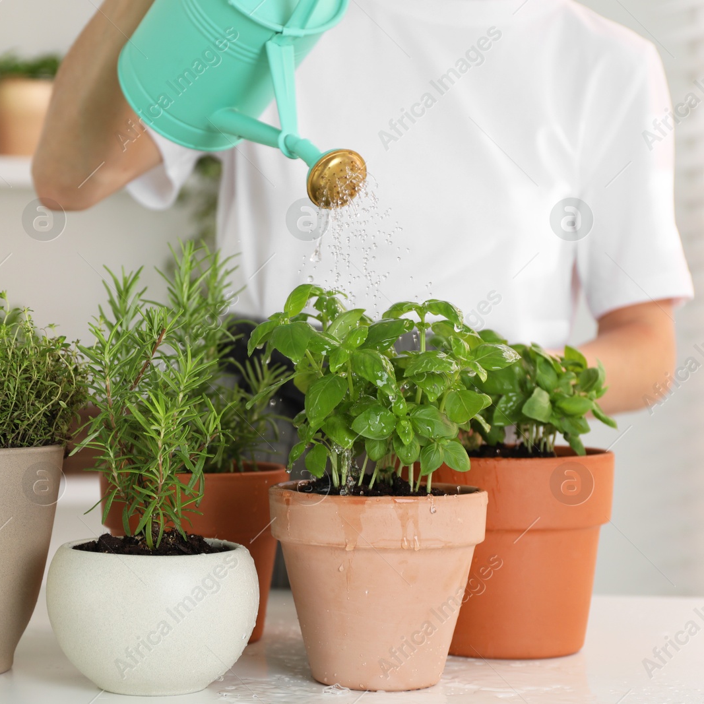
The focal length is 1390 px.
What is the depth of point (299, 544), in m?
0.86
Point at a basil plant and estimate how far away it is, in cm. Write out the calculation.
Pixel: (382, 385)
Edge pixels: (249, 343), (487, 423)
Apparent size = √((487 - 249)² + (423 - 343)²) = 251 px
Physical size ≈ 15.4 cm
Distance from the camera = focal length · physical size / apparent size = 1390 · 15.4 / 251 = 85.3 cm
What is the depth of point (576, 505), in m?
0.93
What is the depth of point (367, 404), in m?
0.85
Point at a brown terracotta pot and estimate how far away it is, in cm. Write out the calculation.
Pixel: (378, 580)
Edge pixels: (378, 496), (378, 688)
Apparent size = 688 - 496 = 192 px
Physical size ≈ 11.8 cm
Distance from the camera = focal length · physical size / apparent size = 1390 · 11.8 / 192 = 85.4 cm
